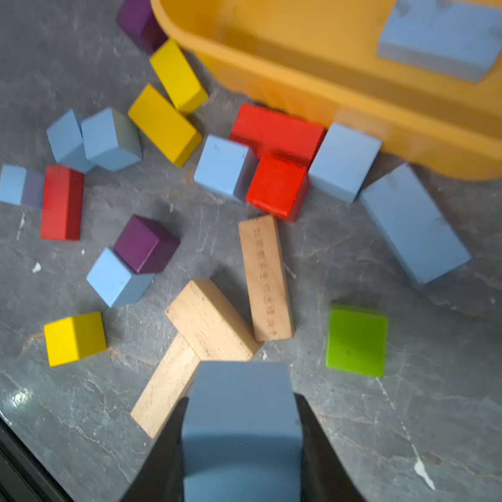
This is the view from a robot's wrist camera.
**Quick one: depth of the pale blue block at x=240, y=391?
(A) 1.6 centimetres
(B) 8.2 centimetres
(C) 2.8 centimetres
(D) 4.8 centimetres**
B

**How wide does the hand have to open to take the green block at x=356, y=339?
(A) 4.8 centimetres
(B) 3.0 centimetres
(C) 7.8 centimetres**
B

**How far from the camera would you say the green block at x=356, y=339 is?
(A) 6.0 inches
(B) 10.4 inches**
A

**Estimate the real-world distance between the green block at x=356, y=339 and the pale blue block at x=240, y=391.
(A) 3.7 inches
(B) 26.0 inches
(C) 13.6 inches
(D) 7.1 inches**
A

